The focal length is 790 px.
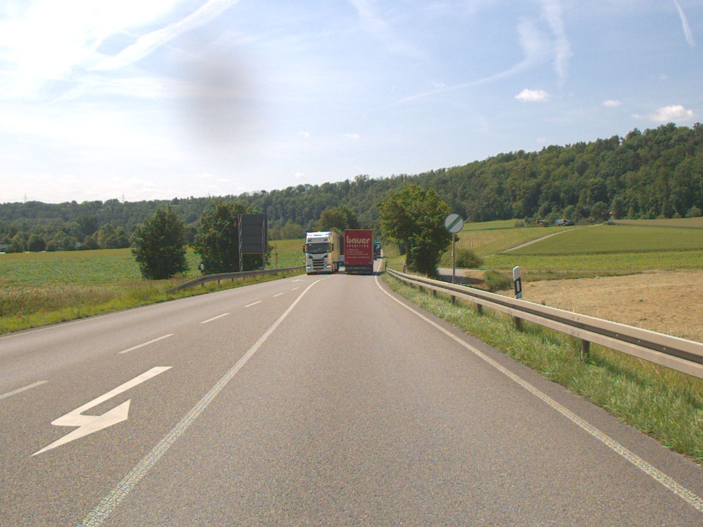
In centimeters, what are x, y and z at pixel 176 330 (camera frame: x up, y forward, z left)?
(-136, 1684, 370)

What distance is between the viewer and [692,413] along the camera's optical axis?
704cm

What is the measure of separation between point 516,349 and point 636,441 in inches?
224

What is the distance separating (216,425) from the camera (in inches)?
283

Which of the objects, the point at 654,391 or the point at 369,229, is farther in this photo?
the point at 369,229

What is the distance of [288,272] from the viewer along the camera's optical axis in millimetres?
75231

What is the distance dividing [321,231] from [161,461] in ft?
242

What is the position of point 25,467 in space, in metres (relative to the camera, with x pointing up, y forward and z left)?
(-1.41, 5.77, 2.36)

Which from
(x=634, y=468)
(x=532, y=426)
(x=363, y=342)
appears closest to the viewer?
(x=634, y=468)

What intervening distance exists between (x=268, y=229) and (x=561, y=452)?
6316cm

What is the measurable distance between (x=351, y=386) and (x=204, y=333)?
707 centimetres

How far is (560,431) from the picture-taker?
6.87 metres

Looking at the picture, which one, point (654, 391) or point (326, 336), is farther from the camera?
point (326, 336)

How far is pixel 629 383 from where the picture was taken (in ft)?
27.1

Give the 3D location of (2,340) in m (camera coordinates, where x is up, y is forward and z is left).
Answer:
(-1.47, 16.04, 7.02)

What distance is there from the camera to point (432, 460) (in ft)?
19.4

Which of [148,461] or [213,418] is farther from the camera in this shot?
[213,418]

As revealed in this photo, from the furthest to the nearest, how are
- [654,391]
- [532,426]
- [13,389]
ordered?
[13,389] > [654,391] > [532,426]

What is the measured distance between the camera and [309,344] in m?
13.8

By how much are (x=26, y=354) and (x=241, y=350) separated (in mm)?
3574

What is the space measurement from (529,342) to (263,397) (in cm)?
512

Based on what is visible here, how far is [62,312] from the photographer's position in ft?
77.8

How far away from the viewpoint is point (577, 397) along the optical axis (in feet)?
28.2
